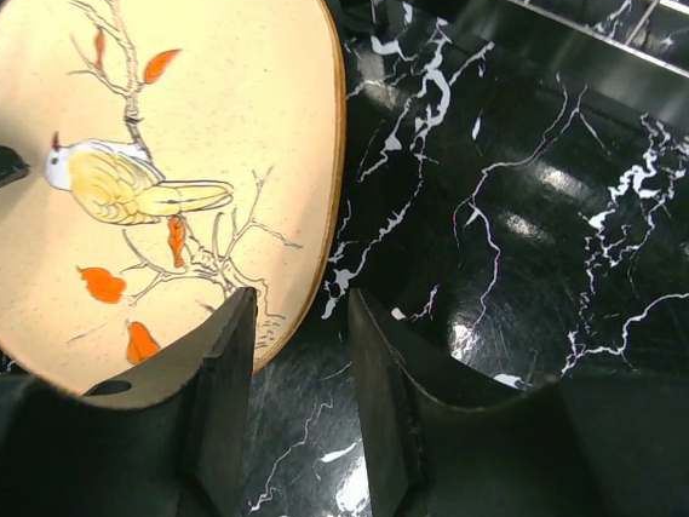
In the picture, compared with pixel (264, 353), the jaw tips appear higher.
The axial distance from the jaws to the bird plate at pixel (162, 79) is 4.1 inches.
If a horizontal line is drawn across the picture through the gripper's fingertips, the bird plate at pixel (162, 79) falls above it.
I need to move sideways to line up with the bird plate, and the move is 2.4 inches left.
